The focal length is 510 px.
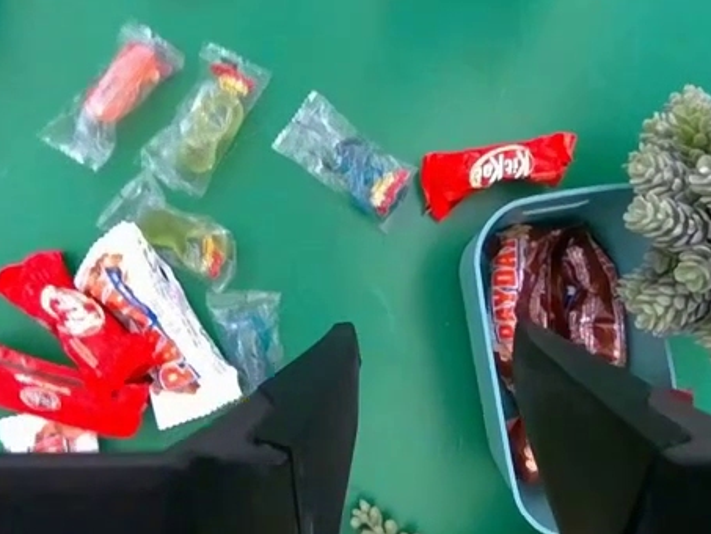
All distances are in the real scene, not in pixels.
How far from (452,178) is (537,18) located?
0.117 metres

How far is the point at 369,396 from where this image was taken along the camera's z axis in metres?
0.274

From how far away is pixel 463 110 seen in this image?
285 millimetres

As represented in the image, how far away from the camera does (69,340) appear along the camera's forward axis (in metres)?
0.237

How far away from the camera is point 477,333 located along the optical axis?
239mm

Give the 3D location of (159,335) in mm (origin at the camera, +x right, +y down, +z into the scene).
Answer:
(-92, 32, 245)

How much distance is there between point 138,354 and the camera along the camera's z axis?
0.798ft

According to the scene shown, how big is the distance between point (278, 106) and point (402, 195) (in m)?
0.082

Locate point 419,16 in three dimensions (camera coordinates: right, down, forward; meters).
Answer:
(0.037, -0.142, 0.286)

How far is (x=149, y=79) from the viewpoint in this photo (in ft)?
0.874

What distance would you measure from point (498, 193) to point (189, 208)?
0.552ft

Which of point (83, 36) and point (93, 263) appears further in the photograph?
point (83, 36)

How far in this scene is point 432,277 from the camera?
0.919 feet

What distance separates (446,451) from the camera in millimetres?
276

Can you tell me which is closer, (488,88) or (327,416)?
(327,416)

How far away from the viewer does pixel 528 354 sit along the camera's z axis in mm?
95

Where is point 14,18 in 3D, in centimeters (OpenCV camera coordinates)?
(-17.3, -12.7, 26.9)

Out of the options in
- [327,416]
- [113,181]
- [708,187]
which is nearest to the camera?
[327,416]

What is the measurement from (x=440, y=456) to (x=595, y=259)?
13.5cm

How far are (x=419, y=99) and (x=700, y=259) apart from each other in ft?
0.537

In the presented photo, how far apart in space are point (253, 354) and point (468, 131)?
0.169 m

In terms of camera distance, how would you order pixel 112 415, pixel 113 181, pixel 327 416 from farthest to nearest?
pixel 113 181
pixel 112 415
pixel 327 416

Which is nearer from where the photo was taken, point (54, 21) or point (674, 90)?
point (54, 21)
